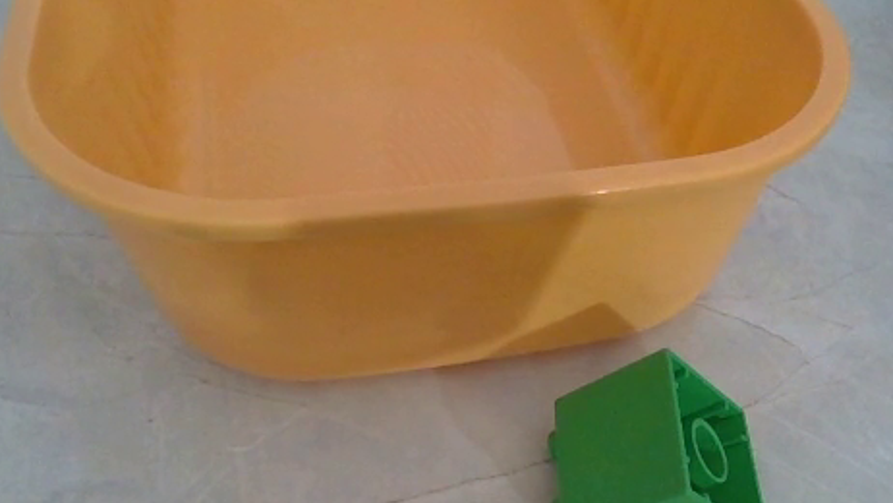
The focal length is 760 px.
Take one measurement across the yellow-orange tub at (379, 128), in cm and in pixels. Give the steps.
Real size ≈ 14.0 cm
Opposite edges: (10, 133), (822, 133)
Apparent size = 822 - 10 = 812 px
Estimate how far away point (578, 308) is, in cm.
16.2
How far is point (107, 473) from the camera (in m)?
0.16
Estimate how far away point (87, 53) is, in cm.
16.8
